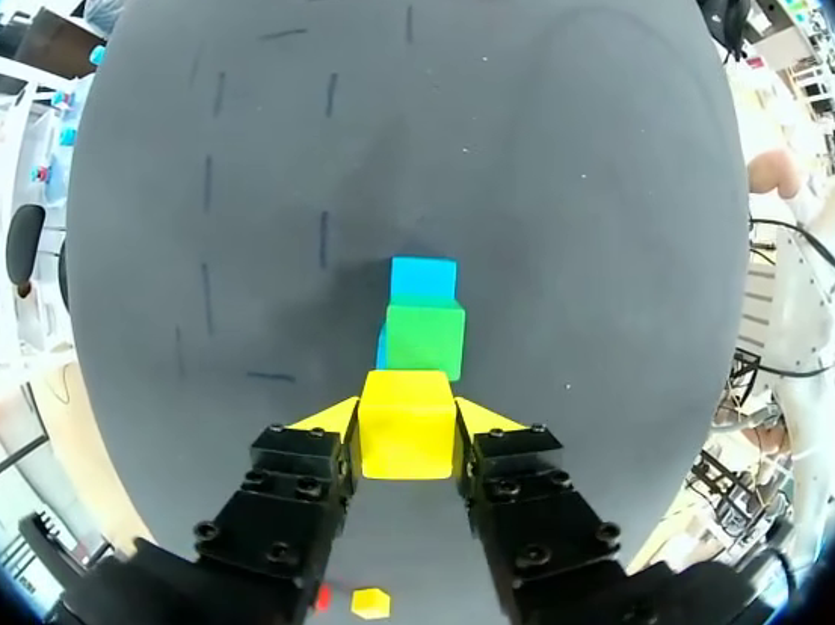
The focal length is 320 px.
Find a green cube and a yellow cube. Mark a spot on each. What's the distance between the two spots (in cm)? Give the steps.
Green cube: at (426, 326), depth ~ 11.9 cm
Yellow cube: at (406, 409), depth ~ 9.5 cm
Offset across the image ~ 2.5 cm
Depth offset = 11.9 - 9.5 = 2.4 cm
Total distance = sqrt(offset across the image**2 + depth offset**2) = sqrt(2.5**2 + 2.4**2) = 3.5 cm
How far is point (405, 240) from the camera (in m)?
0.174
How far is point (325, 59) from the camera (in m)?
0.161
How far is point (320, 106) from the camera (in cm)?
16.5
